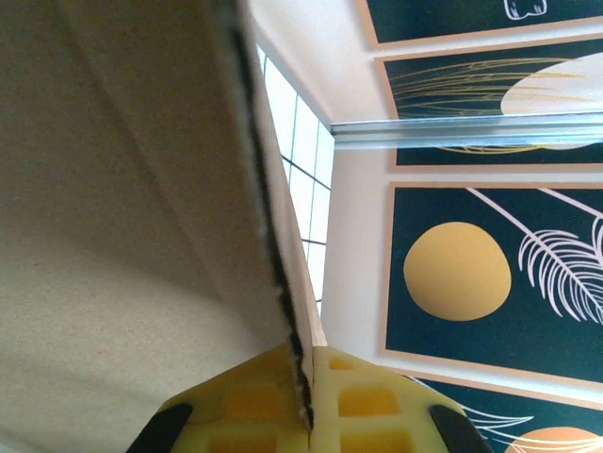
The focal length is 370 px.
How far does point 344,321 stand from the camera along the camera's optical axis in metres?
0.721

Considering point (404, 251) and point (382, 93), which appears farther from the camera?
point (404, 251)

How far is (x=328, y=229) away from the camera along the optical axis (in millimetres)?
711

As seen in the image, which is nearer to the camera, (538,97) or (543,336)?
(538,97)

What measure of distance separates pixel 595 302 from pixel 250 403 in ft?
2.362

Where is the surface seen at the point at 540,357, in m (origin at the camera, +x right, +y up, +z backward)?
(0.400, -0.213, -0.613)

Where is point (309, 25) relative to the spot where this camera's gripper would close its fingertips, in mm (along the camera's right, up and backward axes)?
(10, 266, -330)

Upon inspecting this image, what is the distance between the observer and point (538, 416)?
60.6 centimetres

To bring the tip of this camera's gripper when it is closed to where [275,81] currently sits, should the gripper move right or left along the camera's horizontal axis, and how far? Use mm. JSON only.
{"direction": "left", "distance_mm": 30}

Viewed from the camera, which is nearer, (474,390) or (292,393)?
(292,393)

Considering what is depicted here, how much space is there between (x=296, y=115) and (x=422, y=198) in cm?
31.8

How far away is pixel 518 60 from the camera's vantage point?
1.531 feet

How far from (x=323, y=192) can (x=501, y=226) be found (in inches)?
12.56

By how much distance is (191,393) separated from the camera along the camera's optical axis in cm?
6.8

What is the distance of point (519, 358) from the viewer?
62.3 centimetres

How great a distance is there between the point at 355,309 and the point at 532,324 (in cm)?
30.0

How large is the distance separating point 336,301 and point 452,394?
0.260 metres

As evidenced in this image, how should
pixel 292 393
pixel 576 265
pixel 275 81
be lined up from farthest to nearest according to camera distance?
pixel 576 265 → pixel 275 81 → pixel 292 393

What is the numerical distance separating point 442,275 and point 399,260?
8.0 cm

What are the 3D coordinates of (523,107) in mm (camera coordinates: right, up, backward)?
(359, 195, -592)

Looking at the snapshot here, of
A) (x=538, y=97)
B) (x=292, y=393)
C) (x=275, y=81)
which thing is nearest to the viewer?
(x=292, y=393)

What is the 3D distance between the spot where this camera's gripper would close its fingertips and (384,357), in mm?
653

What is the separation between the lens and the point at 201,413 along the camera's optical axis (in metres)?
0.061

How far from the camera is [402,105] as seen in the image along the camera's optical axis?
0.624 m

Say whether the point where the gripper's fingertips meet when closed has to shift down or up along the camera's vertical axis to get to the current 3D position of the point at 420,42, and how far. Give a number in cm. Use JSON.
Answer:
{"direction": "up", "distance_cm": 25.8}

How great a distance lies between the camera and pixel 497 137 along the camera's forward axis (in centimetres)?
65.2

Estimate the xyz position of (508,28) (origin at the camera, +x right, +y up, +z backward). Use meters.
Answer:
(0.230, 0.220, -0.406)
